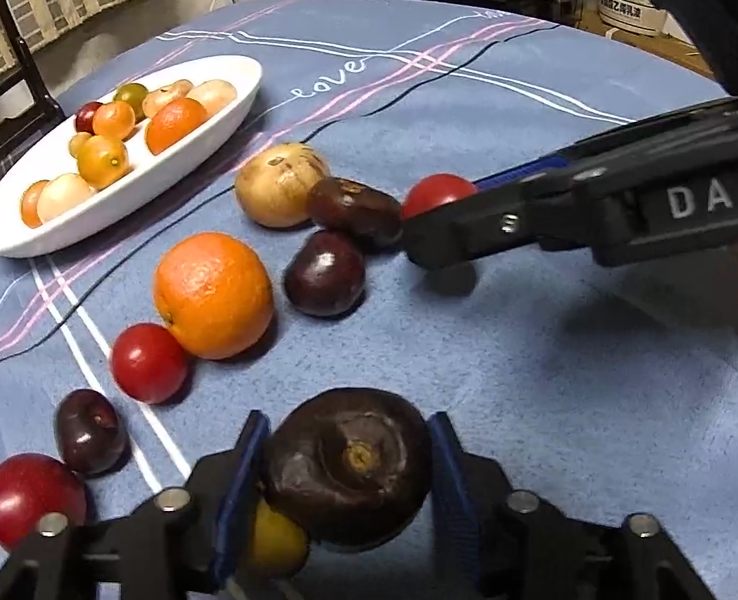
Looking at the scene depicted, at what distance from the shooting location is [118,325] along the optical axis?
17.4 centimetres

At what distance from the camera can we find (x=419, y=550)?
0.104 meters

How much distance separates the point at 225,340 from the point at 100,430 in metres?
0.059

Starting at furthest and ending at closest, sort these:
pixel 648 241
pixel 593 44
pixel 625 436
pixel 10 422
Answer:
pixel 593 44, pixel 10 422, pixel 625 436, pixel 648 241

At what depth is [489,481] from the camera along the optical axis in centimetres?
8.4

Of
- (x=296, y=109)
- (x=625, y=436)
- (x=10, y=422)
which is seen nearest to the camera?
(x=625, y=436)

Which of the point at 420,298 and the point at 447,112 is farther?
the point at 447,112

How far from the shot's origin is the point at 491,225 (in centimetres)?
10.5

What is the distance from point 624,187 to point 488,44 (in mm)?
335

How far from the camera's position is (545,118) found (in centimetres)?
23.6

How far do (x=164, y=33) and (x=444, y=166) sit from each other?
0.597 m

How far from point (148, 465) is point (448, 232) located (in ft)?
0.425

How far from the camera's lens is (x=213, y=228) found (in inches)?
8.06

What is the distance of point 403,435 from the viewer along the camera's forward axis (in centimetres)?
10.5

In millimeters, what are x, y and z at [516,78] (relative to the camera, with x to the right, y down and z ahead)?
(112, -166, 272)

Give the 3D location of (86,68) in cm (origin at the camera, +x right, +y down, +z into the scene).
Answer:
(-72.9, -62.1, 79.7)

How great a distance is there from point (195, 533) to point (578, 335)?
13.4 centimetres

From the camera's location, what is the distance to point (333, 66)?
0.320m

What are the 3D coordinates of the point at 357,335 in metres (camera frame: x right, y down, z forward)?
(-0.004, 0.013, 0.156)

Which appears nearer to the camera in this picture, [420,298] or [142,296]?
[420,298]

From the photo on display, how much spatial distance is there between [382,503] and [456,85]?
0.895ft

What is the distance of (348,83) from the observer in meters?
0.293

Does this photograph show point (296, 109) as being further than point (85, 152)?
Yes
